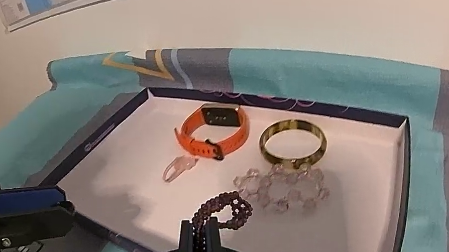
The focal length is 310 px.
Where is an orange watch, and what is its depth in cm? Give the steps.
Position in the image: (215, 113)
Opposite edges: (186, 150), (243, 111)
Apparent span = √((243 − 186)² + (150 − 111)²) = 69 px
True span ≈ 6.9 cm
Depth = focal length × true span / apparent span = 310 × 6.9 / 69 = 31.0 cm
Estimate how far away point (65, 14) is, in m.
0.506
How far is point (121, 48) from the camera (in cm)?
48.9
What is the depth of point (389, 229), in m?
0.178
